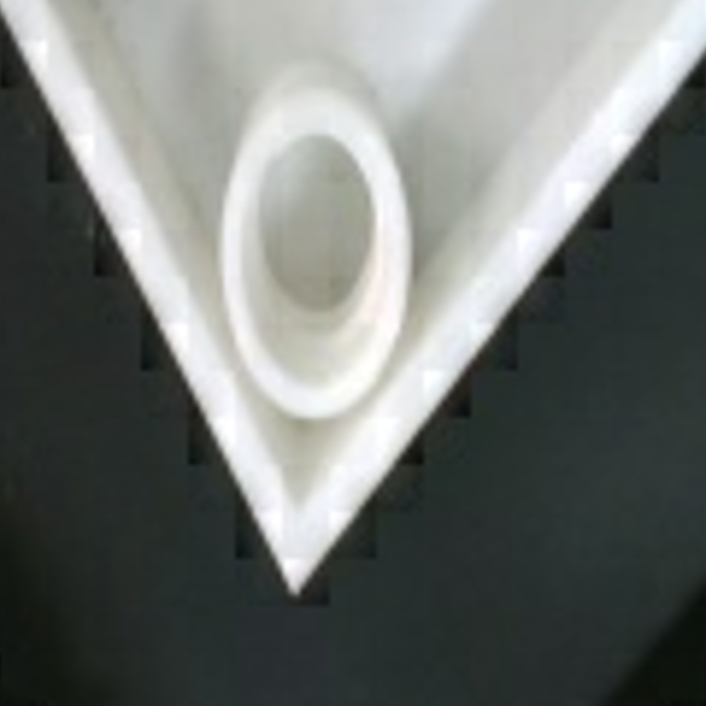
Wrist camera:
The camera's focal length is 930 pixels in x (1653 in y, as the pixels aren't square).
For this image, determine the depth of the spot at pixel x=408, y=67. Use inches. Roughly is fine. 7 in
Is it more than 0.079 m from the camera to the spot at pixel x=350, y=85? yep
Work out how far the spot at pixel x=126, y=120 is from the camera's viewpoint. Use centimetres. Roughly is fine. 17 cm
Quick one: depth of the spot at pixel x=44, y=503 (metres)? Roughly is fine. 0.19 m
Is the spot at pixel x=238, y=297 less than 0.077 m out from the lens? nope
